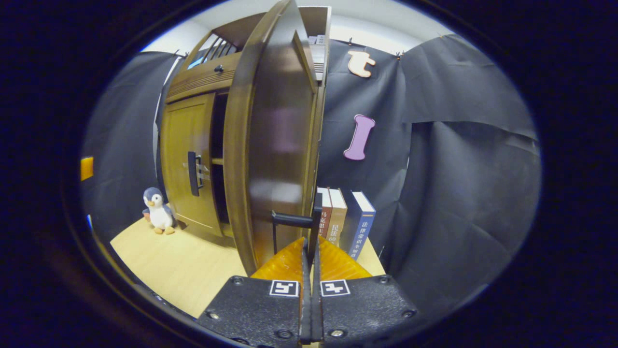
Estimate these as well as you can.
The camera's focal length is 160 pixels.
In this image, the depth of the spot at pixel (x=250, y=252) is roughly 4 inches.
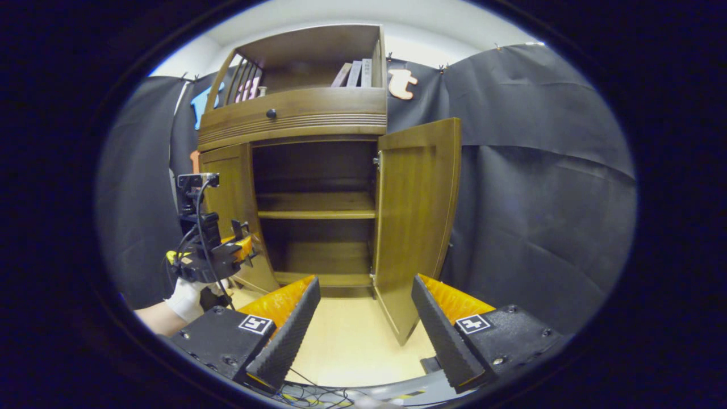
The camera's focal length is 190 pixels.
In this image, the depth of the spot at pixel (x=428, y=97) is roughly 36 inches.
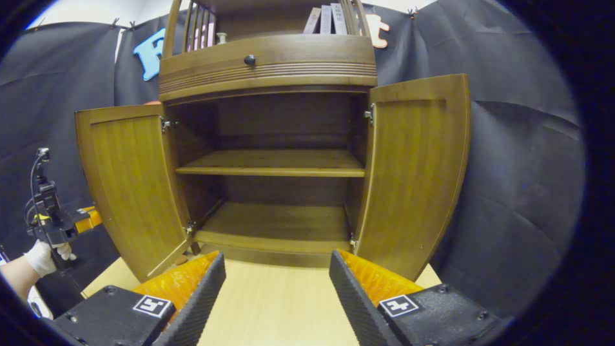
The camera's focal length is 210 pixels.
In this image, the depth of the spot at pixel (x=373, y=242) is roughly 18 inches.
